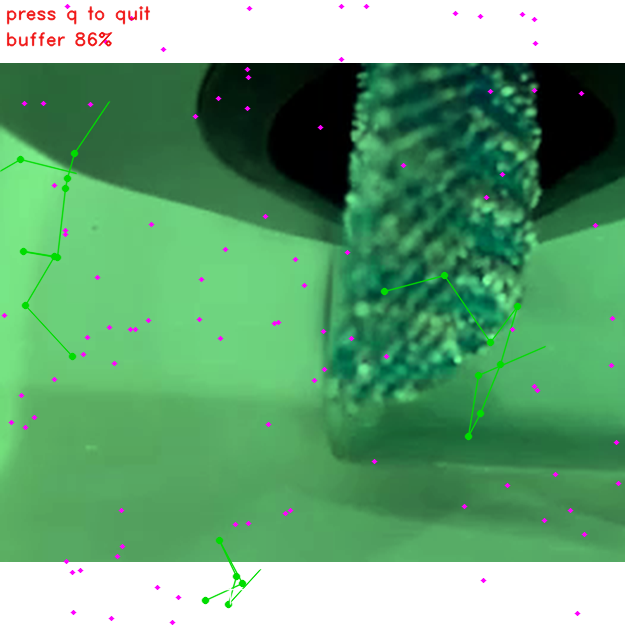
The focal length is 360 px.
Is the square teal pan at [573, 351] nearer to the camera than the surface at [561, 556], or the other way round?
Comparing how far the surface at [561, 556] and the square teal pan at [573, 351] are from the camera, the nearer is the surface at [561, 556].
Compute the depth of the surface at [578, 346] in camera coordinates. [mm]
The camera is separated from the surface at [578, 346] by 130 millimeters.
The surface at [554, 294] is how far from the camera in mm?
As far as I can tell, the surface at [554, 294] is 136 millimeters from the camera.
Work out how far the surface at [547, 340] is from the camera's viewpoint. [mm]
As far as I can tell, the surface at [547, 340] is 134 millimeters from the camera.
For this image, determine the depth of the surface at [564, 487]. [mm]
The surface at [564, 487] is at a depth of 132 millimeters.
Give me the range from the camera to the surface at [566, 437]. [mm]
In camera coordinates, the surface at [566, 437] has a depth of 124 millimeters.
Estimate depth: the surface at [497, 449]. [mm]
The distance between the camera and the surface at [497, 449] comes out to 124 millimeters.
